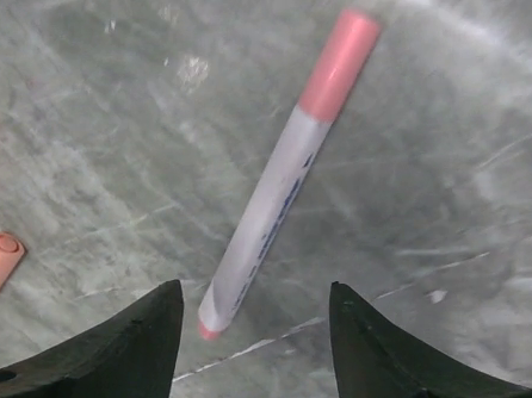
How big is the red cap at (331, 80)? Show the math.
True span ≈ 3.1 cm
Edge pixels: (313, 117), (364, 15)
Apparent span = √((364 − 313)² + (117 − 15)²) = 114 px
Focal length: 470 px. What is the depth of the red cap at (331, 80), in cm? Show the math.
Distance = focal length × true span ÷ apparent span = 470 × 3.1 ÷ 114 = 12.8 cm
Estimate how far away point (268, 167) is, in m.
0.16
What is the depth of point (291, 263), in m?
0.17
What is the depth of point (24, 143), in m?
0.17
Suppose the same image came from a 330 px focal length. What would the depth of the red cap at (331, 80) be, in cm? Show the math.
Distance = focal length × true span ÷ apparent span = 330 × 3.1 ÷ 114 = 9.0 cm
